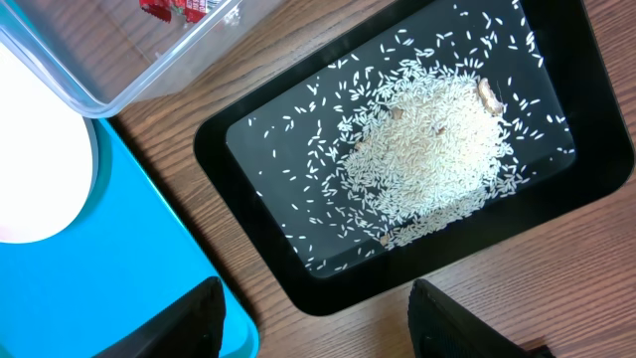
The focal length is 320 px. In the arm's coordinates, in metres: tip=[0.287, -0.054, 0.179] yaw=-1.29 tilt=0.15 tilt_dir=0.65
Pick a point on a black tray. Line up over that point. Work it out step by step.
Black tray: pixel (586, 178)
Where the gripper would land: (328, 156)
Offset right in the picture ~ 0.204 m
Offset up in the picture ~ -0.010 m
Picture right, in the arm's axes = (cos(yaw), sin(yaw)) = (cos(-1.29), sin(-1.29)) = (0.277, -0.961)
Picture up, in the arm's axes = (-sin(yaw), cos(yaw)) = (0.961, 0.277)
Move = offset right * picture right + offset up * picture up = 0.204 * (0.277, -0.961) + (-0.010) * (0.961, 0.277) = (0.047, -0.199) m
Goal = tip + move = (0.287, -0.054) + (0.047, -0.199) = (0.334, -0.253) m
Distance to move = sqrt(0.047**2 + (-0.199)**2) = 0.204 m
Lined up before moving (within 0.02 m)? 0.204 >= 0.02, so no
